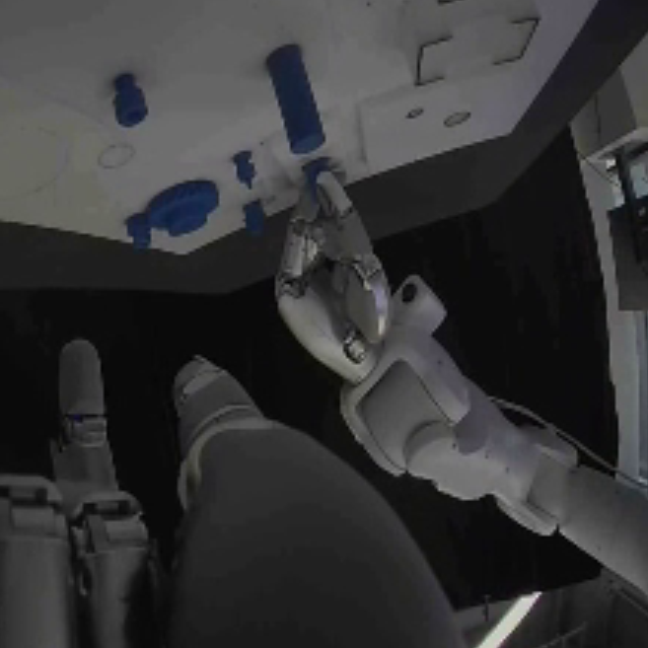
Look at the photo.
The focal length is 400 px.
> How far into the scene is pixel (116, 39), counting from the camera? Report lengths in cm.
12.3
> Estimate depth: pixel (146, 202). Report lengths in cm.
29.5
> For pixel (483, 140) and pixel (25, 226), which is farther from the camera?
pixel (483, 140)
